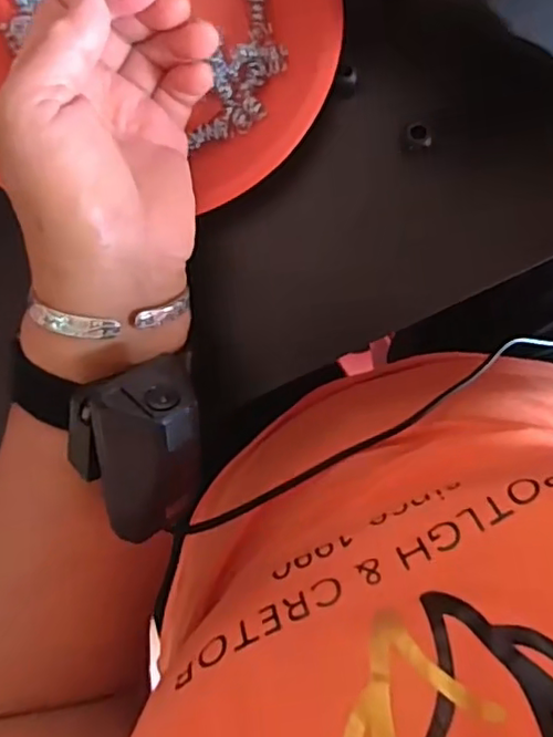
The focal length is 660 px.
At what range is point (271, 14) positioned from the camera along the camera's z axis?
31.0 cm

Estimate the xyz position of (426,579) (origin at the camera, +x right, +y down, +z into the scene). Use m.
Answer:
(0.053, 0.071, 0.245)

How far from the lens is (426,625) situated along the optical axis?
22.9cm

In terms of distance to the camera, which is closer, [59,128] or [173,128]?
[59,128]

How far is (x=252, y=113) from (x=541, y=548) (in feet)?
0.736

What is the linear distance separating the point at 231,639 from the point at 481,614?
0.294 feet

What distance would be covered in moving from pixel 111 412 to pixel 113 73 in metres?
0.147

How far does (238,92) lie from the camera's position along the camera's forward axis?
31.3 cm

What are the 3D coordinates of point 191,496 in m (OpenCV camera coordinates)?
(-0.032, 0.045, 0.261)

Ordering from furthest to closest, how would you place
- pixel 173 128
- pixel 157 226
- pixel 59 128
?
1. pixel 173 128
2. pixel 157 226
3. pixel 59 128

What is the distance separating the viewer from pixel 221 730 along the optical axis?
23.3 centimetres

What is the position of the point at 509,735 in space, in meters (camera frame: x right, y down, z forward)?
(0.067, 0.101, 0.205)

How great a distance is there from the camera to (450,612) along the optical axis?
0.755 ft

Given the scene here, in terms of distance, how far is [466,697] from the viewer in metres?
0.212

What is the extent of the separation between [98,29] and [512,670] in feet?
0.829

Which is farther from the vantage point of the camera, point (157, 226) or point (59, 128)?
point (157, 226)

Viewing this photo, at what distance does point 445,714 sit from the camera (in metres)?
0.210

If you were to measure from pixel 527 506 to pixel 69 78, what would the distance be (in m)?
0.225

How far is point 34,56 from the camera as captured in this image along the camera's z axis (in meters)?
0.215

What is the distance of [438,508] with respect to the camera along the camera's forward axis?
0.883 feet

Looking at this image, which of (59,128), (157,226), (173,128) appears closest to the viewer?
(59,128)

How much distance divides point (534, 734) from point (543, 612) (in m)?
0.033
